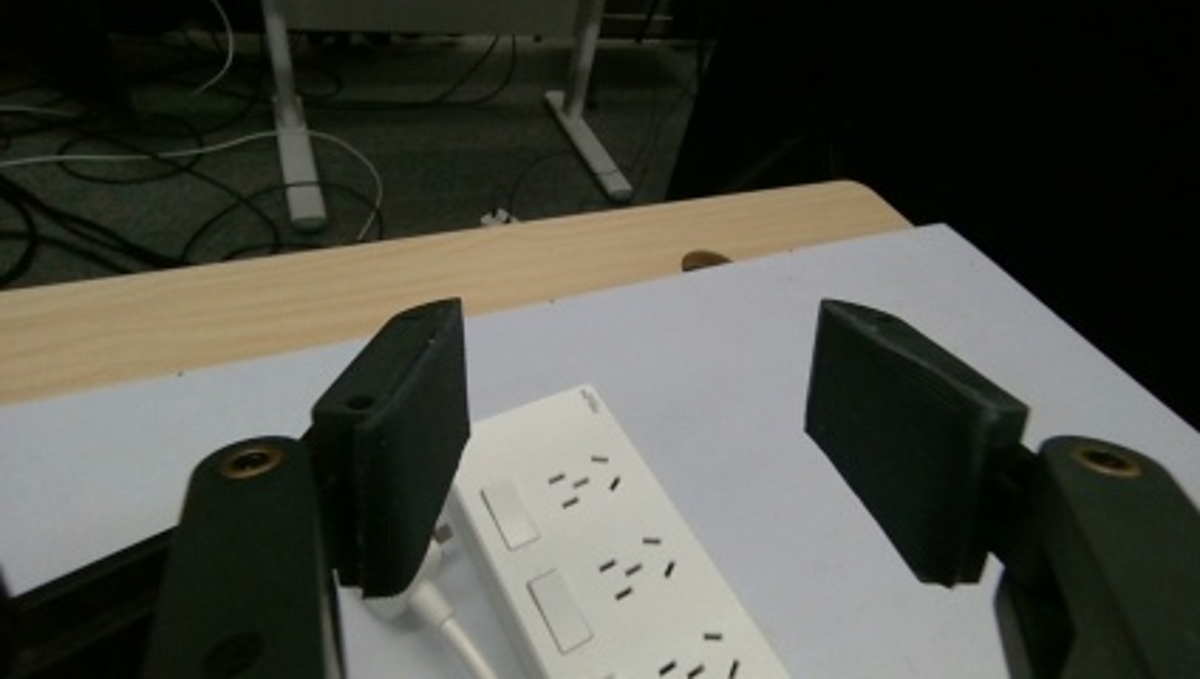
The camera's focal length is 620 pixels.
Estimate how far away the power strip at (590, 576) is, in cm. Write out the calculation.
Actual size ≈ 8.6 cm
Edges: (510, 631), (681, 515)
Apparent size = √((681 - 510)² + (631 - 515)²) = 207 px
Distance = focal length × actual size / apparent size = 620 × 8.6 / 207 = 25.8 cm
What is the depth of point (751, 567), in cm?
29.1
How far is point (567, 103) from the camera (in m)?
1.80
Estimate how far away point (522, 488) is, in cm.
26.3
